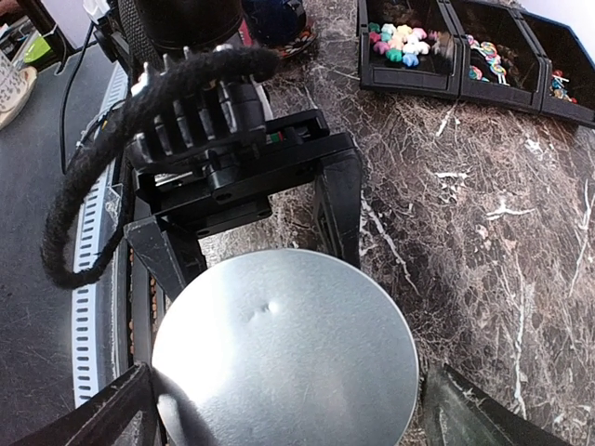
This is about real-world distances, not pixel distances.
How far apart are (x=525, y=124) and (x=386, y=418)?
42.5 centimetres

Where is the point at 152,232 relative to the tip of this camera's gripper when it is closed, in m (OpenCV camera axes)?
(-0.063, -0.048, 0.044)

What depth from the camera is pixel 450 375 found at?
3.16 inches

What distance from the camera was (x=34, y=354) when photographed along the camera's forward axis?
280 mm

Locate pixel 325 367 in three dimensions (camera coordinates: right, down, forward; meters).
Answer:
(0.011, 0.042, 0.086)

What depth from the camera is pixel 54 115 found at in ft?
1.424

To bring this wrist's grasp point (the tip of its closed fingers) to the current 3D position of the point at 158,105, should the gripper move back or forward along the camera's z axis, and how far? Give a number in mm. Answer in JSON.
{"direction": "back", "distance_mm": 34}

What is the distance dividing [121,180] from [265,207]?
26.3 centimetres

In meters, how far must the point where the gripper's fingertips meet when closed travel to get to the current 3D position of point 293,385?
0.010

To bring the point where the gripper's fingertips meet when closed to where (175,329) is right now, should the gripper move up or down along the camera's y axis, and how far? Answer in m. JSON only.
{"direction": "up", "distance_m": 0.019}

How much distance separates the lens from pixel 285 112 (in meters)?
0.368

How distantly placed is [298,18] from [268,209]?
1.078ft

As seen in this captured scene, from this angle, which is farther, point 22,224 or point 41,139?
point 41,139

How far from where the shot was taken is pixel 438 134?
13.23 inches

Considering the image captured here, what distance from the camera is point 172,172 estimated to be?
0.144 metres

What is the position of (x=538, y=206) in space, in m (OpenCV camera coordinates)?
(0.286, -0.019, 0.288)

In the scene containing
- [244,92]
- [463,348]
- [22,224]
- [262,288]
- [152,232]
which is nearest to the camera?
[244,92]

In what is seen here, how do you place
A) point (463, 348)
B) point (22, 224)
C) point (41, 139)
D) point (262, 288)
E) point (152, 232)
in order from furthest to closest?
point (41, 139)
point (22, 224)
point (463, 348)
point (152, 232)
point (262, 288)

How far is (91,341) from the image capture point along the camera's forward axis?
28.3cm

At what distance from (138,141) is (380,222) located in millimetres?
269

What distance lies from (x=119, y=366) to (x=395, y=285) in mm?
285

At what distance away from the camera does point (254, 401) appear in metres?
0.083

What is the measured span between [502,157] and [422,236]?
15.6 centimetres

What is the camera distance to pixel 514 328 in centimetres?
24.6

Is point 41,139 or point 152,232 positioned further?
point 41,139

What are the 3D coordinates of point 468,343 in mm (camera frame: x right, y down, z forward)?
(166, 111, 249)
